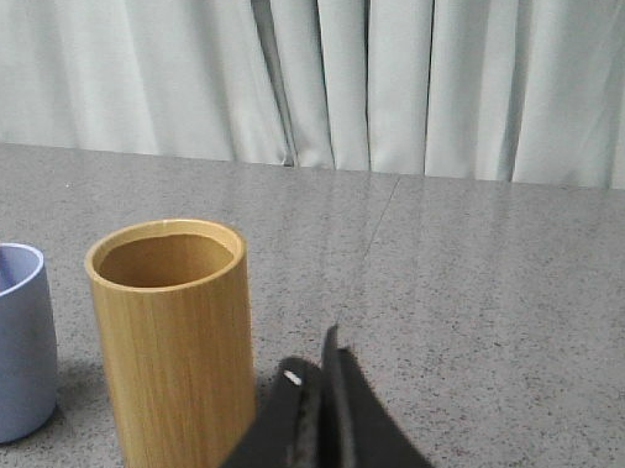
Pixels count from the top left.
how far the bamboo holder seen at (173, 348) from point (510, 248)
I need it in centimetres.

About 40 cm

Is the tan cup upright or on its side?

The tan cup is upright.

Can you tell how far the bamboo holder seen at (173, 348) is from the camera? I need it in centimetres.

About 30 cm

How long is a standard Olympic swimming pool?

50 metres

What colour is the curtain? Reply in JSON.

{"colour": "white"}

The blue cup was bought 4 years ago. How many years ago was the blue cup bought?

The blue cup was bought 4 years ago.

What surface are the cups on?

They are on a grey, speckled surface.

